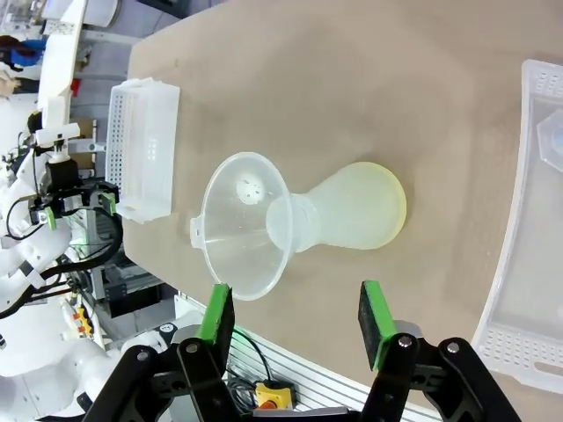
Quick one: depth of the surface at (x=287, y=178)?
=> approx. 45.4 centimeters
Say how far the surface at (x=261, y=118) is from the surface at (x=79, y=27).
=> approx. 135.3 centimeters
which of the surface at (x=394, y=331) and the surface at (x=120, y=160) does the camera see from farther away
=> the surface at (x=120, y=160)
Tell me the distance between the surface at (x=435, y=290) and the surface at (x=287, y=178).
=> approx. 25.3 centimeters
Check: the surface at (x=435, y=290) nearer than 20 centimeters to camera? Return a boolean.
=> false
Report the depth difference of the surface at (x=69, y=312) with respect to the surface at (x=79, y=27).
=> approx. 85.8 centimeters
